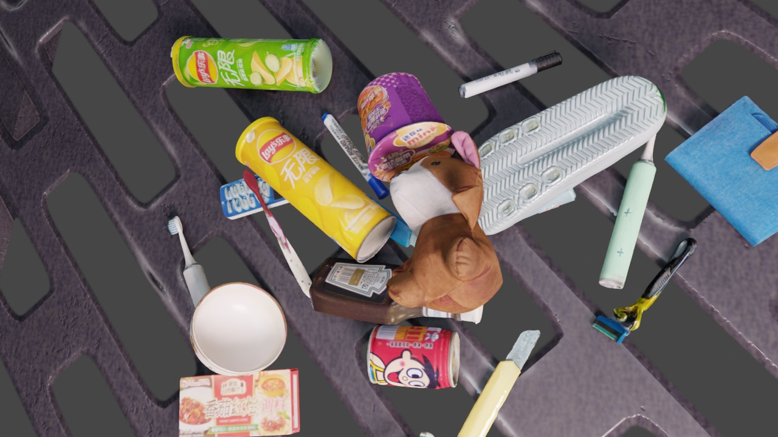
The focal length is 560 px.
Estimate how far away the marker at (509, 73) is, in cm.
69.9
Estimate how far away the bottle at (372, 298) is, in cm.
64.3
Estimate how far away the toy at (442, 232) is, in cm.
59.4
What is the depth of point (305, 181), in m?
0.65
